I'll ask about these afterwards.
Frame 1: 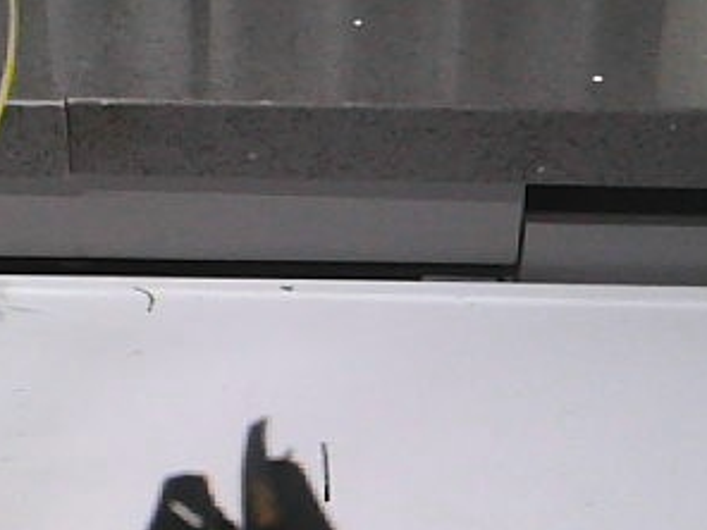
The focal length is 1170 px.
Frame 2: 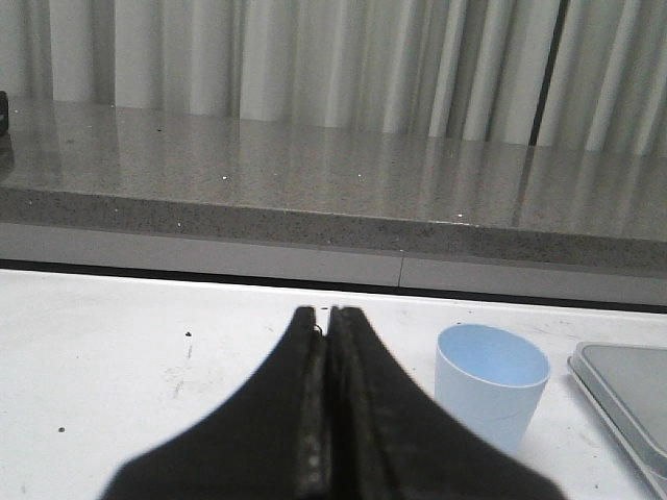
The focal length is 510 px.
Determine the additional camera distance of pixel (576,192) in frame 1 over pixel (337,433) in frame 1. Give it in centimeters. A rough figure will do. 13 cm
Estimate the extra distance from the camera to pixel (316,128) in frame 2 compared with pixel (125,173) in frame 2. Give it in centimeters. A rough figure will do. 52 cm
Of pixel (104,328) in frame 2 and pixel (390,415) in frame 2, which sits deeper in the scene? pixel (104,328) in frame 2
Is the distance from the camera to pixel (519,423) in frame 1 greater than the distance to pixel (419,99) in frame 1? no
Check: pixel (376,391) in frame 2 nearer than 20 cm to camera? yes
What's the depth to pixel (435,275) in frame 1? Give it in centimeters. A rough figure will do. 63 cm
